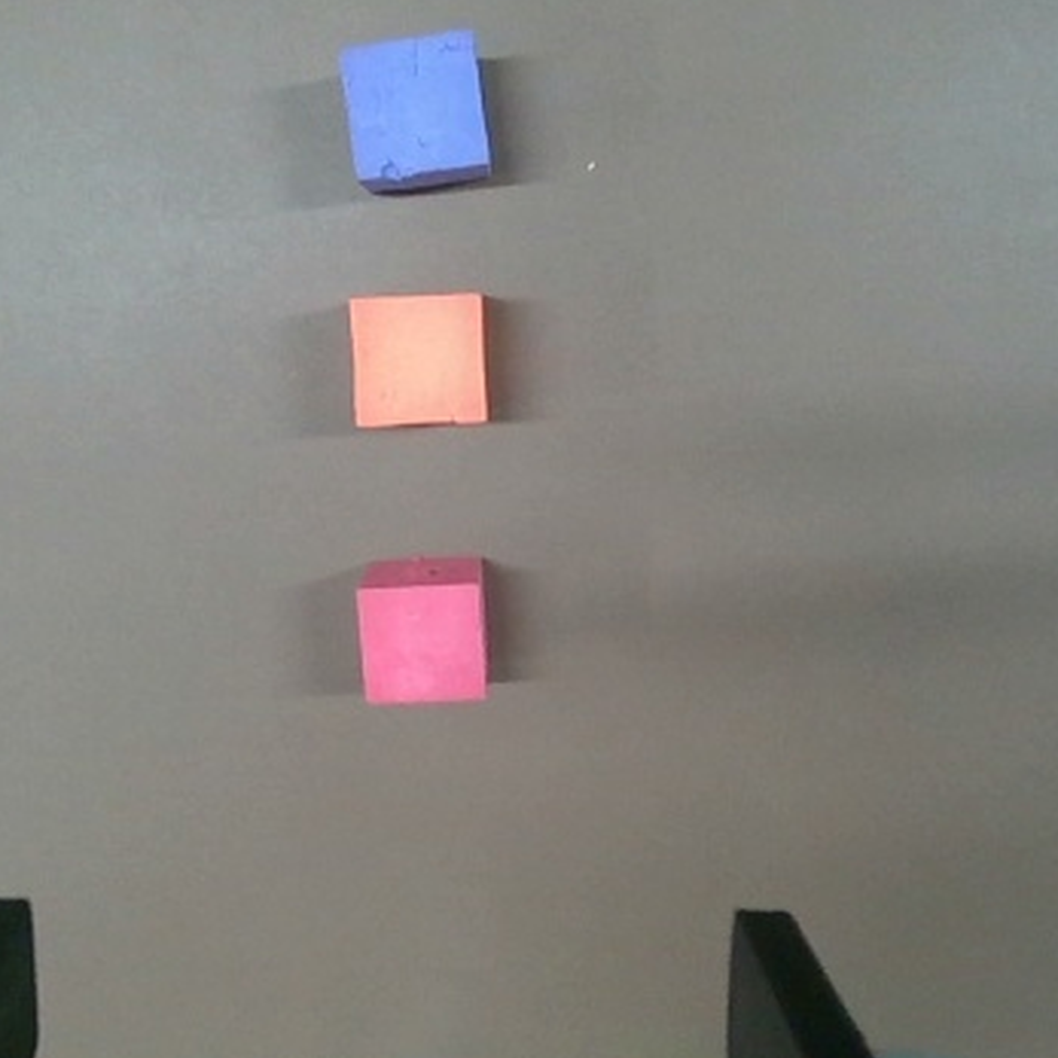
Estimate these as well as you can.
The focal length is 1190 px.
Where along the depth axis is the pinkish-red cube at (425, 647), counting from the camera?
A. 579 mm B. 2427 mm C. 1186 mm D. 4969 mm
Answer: A
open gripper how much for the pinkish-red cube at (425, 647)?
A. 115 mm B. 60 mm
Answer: B
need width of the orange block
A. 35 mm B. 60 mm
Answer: B
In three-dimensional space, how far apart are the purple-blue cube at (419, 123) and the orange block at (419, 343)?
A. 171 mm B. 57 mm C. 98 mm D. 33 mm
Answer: C
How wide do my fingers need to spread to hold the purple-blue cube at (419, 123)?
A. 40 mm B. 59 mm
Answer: B
